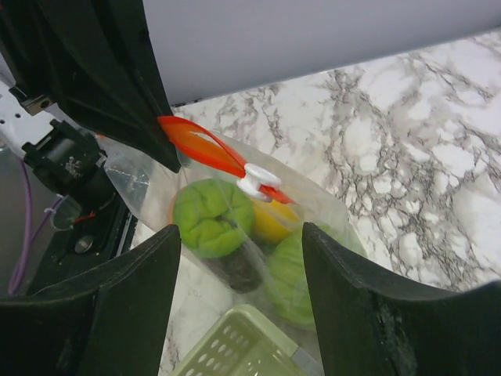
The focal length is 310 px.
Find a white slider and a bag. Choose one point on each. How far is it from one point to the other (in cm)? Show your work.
White slider: pixel (258, 176), depth ~ 14.5 cm
Bag: pixel (214, 209), depth ~ 20.0 cm
Difference across the image ~ 3.3 cm
Depth difference = 20.0 - 14.5 = 5.5 cm
Straight-line distance = sqrt(difference across the image**2 + depth difference**2) = sqrt(3.3**2 + 5.5**2) = 6.4 cm
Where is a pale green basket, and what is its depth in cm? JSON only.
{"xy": [244, 345], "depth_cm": 29.4}
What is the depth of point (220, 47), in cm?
60.6
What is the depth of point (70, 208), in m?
0.535
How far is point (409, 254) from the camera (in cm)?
33.1
